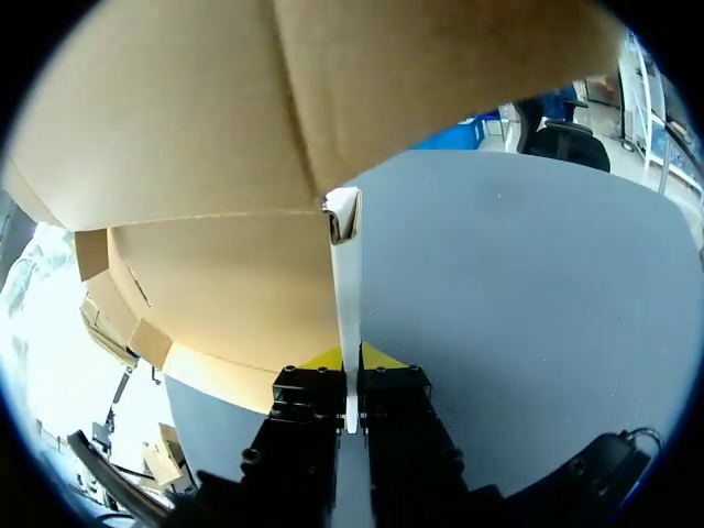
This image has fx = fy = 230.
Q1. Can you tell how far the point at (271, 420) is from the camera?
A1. ~5.9 centimeters

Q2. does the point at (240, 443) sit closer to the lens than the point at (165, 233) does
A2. No

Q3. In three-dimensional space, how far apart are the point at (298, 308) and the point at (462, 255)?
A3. ~18.3 centimeters

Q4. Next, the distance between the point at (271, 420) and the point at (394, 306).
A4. ~17.7 centimeters

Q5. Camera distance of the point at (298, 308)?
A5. ~11.3 centimeters

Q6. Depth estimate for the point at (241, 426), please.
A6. ~19.4 centimeters

